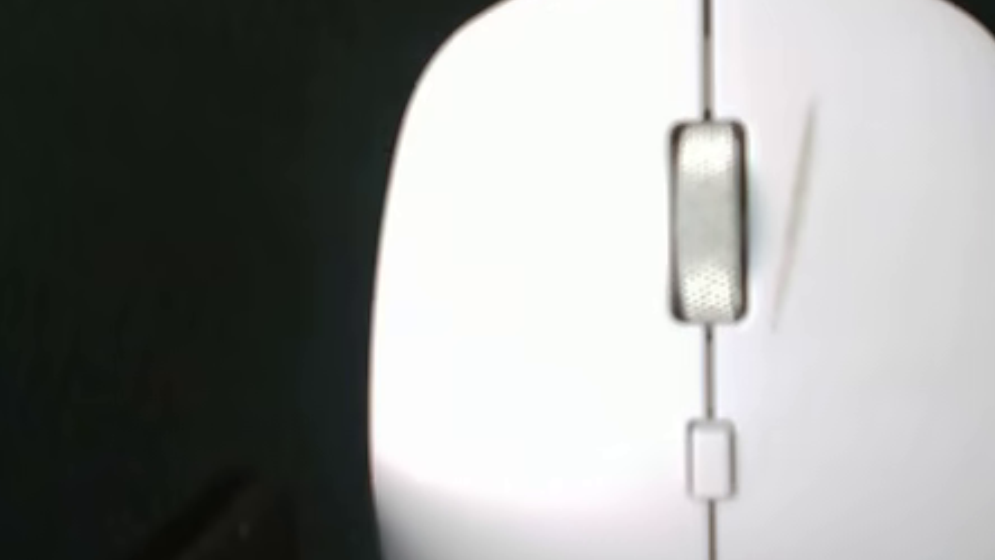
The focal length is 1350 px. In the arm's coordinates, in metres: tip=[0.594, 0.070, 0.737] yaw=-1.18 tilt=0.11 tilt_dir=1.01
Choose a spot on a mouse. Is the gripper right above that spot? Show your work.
Mouse: at (724, 357)
Spot straight below the gripper: (715, 512)
Error right in the image ≈ 0.000 m
Error up in the image ≈ 0.022 m
Image right, in the arm's axes = (cos(yaw), sin(yaw)) = (cos(-1.18), sin(-1.18)) = (0.381, -0.925)
Image up, in the arm's axes = (-sin(yaw), cos(yaw)) = (0.925, 0.381)
Move = error right * image right + error up * image up = 0.000 * (0.381, -0.925) + 0.022 * (0.925, 0.381) = (0.020, 0.008) m
New position = tip + move = (0.594, 0.070) + (0.020, 0.008) = (0.614, 0.078) m
Length of the move = sqrt(0.020^2 + 0.008^2) = 0.022 m
Lined up (within 0.02 m)? 0.022 >= 0.02, so no
